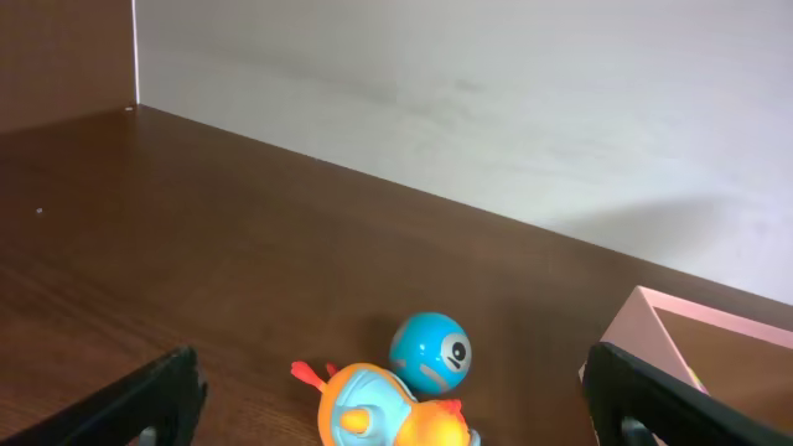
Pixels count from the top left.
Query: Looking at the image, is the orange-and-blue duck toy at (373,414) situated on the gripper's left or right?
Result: The orange-and-blue duck toy at (373,414)? left.
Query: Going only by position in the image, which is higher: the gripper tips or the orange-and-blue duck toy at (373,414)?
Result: The gripper tips are higher in the image.
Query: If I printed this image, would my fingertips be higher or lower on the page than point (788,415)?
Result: The fingertips are higher in the image.
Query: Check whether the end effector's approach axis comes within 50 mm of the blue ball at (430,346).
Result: no
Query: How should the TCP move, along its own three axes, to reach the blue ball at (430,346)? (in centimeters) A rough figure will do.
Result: Shift 2 cm right, 12 cm down and 14 cm forward.
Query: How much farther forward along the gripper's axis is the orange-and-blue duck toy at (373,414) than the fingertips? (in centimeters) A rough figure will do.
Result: 8 cm more.
